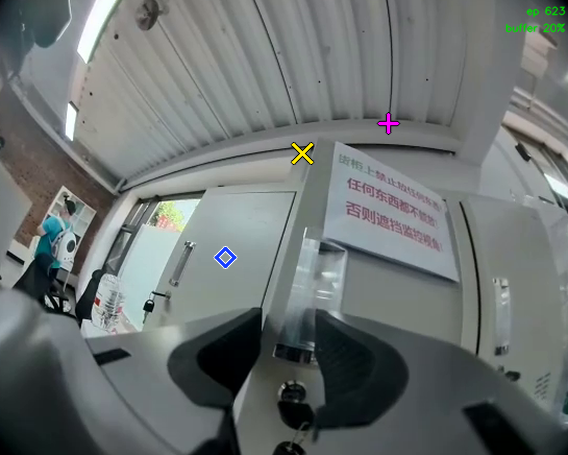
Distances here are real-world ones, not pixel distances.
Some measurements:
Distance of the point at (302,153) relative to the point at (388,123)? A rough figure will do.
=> The point at (388,123) and the point at (302,153) are 27in apart.
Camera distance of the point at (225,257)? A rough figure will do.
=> The range from the camera to the point at (225,257) is 11in.
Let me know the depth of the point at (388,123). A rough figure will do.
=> The distance between the camera and the point at (388,123) comes out to 35in.
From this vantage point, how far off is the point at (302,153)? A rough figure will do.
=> The point at (302,153) appears at a camera distance of 45in.
